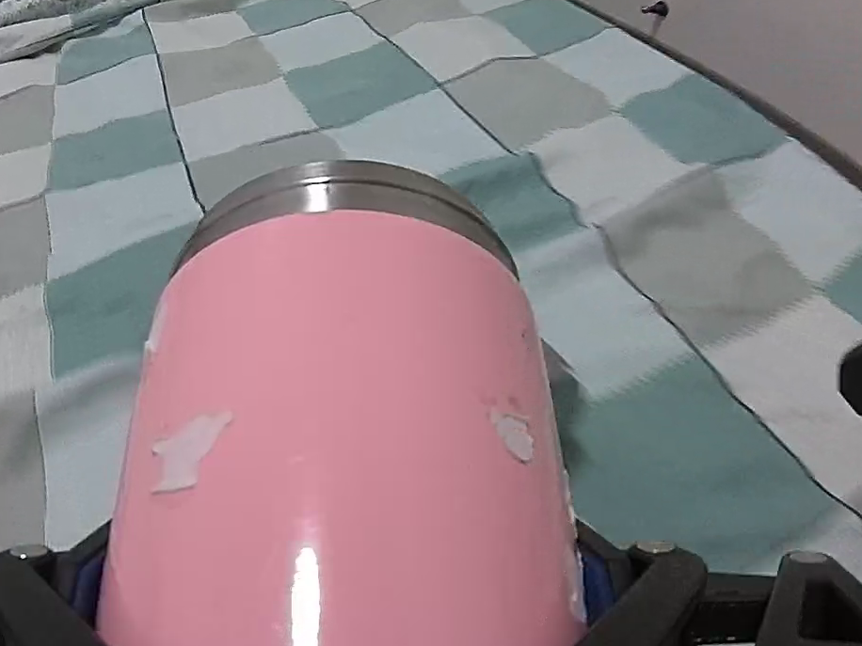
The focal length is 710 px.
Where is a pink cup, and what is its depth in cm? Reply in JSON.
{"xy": [340, 429], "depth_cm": 9.4}
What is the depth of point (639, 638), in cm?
7.3
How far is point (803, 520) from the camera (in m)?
0.241
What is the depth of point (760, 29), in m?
1.296
